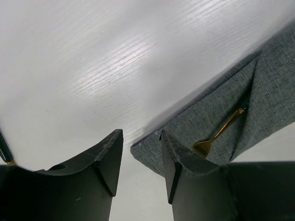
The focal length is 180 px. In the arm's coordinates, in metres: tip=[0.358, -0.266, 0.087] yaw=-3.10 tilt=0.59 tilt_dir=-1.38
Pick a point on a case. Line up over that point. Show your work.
Case: pixel (258, 88)
Going straight down, the gripper lands at: (149, 109)
Offset right in the picture ~ 0.111 m
Offset up in the picture ~ 0.029 m
Picture right, in the arm's axes = (cos(yaw), sin(yaw)) = (cos(-3.10), sin(-3.10)) = (-0.999, -0.042)
Picture up, in the arm's axes = (-sin(yaw), cos(yaw)) = (0.042, -0.999)
Move = offset right * picture right + offset up * picture up = 0.111 * (-0.999, -0.042) + 0.029 * (0.042, -0.999) = (-0.110, -0.034) m
New position = tip + move = (0.358, -0.266) + (-0.110, -0.034) = (0.248, -0.300) m
Distance to move = sqrt((-0.110)**2 + (-0.034)**2) = 0.115 m
Lined up before the move (within 0.02 m)? 0.115 >= 0.02, so no
